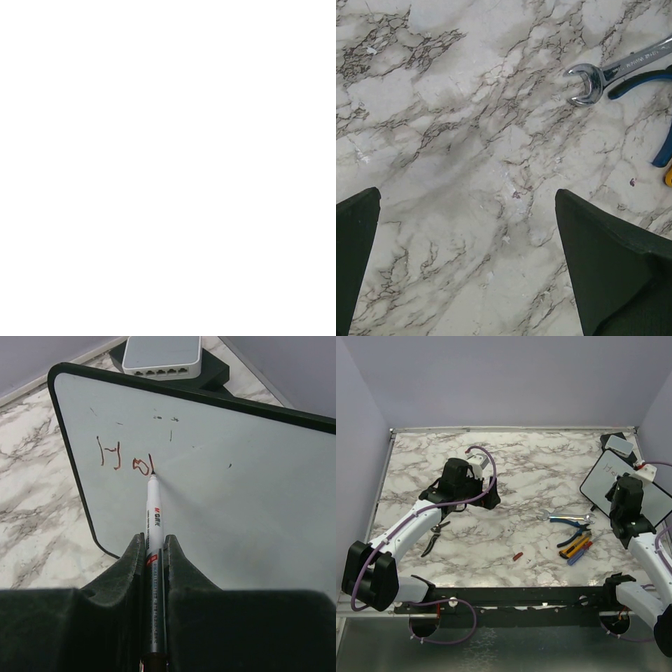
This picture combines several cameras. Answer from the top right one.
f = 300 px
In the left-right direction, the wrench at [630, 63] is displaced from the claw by 7.2 inches right.
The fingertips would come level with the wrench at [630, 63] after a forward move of 8.9 inches.
